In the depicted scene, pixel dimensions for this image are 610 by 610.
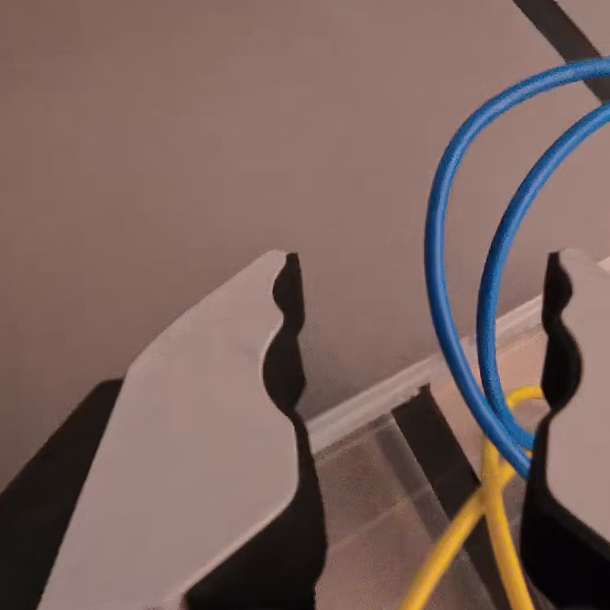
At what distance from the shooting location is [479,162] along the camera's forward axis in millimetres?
312

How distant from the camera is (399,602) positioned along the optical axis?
0.268 metres

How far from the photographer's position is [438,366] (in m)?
0.193

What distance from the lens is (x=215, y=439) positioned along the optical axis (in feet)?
0.282

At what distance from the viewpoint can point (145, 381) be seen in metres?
0.099

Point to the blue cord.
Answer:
(569, 90)

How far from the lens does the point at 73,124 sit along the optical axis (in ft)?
0.998

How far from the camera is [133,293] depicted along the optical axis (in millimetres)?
290
